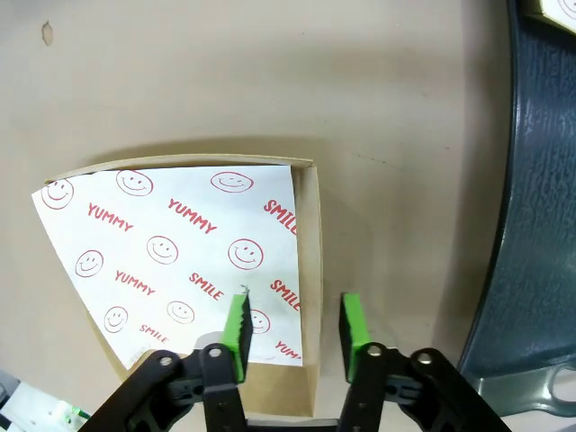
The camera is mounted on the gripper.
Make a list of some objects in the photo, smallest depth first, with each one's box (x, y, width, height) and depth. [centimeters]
- dark gray plastic tray: [459, 0, 117, 417], 15.5 cm
- white printed paper sheet: [32, 166, 270, 202], 16.4 cm
- brown cardboard box: [50, 154, 272, 263], 18.1 cm

